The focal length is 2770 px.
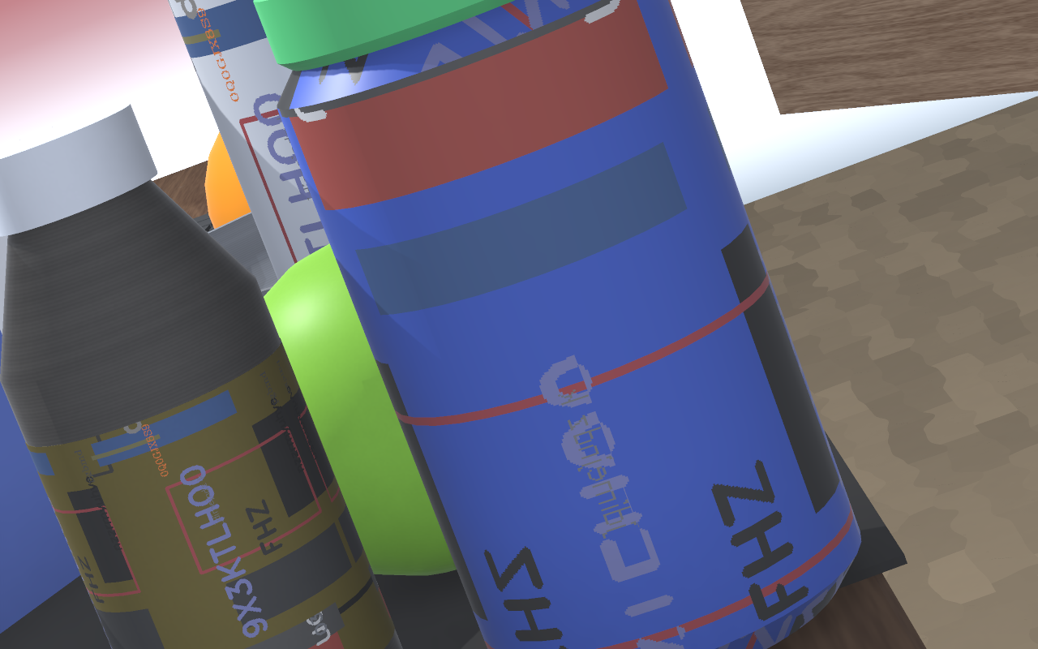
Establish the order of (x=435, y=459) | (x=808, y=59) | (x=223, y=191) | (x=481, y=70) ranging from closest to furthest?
1. (x=481, y=70)
2. (x=435, y=459)
3. (x=223, y=191)
4. (x=808, y=59)

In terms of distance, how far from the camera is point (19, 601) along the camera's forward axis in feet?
2.226

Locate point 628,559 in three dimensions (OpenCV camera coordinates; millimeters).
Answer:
(18, 39, 454)

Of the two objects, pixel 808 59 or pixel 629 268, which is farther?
pixel 808 59

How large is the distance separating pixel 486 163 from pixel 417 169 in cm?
1.2

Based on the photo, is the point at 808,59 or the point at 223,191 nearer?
the point at 223,191

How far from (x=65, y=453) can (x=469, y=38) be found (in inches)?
4.07

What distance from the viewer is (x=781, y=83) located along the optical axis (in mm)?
5995

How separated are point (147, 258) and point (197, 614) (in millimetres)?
62

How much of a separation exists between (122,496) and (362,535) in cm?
9.2

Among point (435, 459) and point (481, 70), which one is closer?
point (481, 70)

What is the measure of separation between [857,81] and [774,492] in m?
5.349

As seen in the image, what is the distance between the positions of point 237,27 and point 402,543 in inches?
5.15

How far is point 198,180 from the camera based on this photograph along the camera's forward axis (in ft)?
4.851

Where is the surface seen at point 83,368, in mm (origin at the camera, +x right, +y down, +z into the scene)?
(-74, 7, 467)

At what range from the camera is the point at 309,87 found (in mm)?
454

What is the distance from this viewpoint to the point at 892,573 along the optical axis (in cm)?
294.3

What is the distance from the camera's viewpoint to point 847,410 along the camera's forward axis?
361.2cm

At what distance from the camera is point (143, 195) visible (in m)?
0.478

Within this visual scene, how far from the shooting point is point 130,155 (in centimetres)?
47.6

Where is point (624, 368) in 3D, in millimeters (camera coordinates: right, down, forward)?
(17, 7, 448)

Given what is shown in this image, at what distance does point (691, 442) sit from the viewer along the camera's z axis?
1.485 feet

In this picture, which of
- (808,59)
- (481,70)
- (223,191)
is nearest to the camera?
(481,70)
